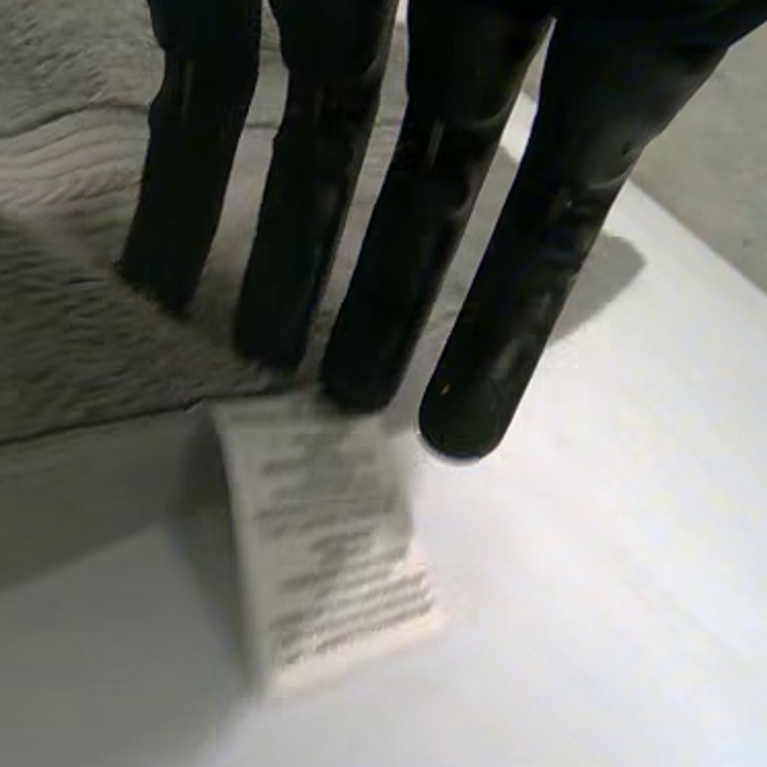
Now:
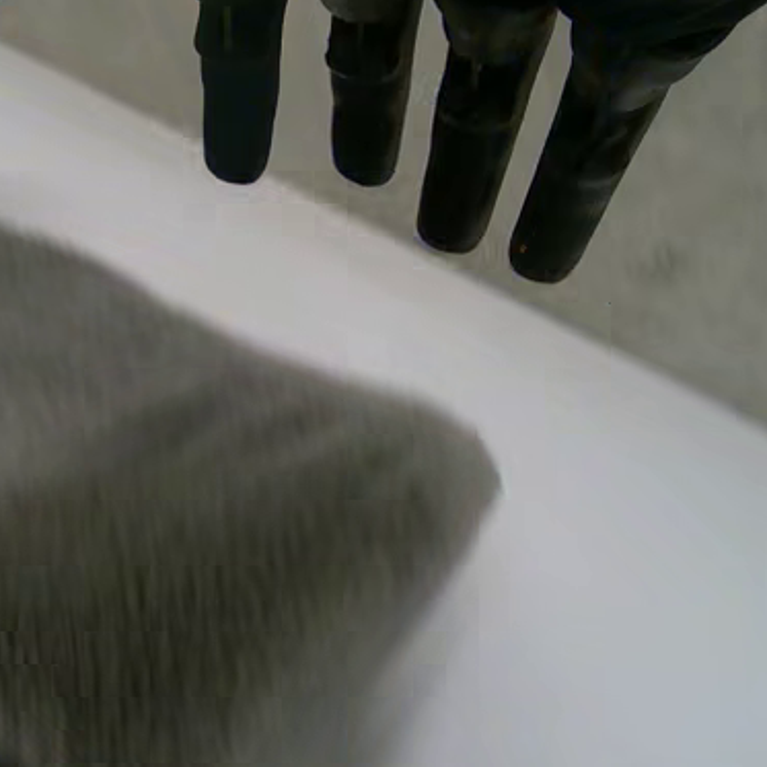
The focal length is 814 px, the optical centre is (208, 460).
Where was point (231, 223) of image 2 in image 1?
out of view
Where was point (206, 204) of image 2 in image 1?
out of view
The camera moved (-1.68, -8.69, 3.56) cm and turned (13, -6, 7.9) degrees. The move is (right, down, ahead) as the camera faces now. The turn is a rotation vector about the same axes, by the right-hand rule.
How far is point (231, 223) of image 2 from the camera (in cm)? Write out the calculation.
Same point in image 1: out of view, so can't triangulate
Estimated depth ≈ 62.2 cm
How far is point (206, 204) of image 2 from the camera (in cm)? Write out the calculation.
Same point in image 1: out of view, so can't triangulate
Estimated depth ≈ 63.9 cm
